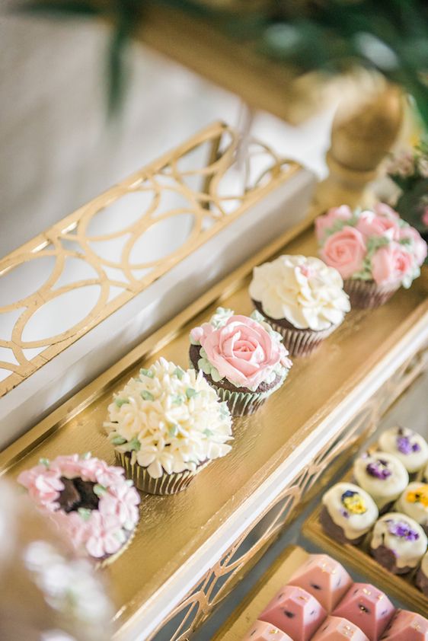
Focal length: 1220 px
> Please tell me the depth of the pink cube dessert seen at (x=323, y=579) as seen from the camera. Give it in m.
I'd say 0.754 m.
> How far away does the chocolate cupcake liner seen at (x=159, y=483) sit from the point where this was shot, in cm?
I'd say 72.0 cm.
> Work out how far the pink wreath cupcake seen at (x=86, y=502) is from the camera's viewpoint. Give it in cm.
Approximately 67.5 cm.
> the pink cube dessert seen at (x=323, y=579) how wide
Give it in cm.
I'd say 3.3 cm.
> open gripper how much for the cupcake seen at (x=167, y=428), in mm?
About 73 mm.
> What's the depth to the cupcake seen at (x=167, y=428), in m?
Around 0.698 m.
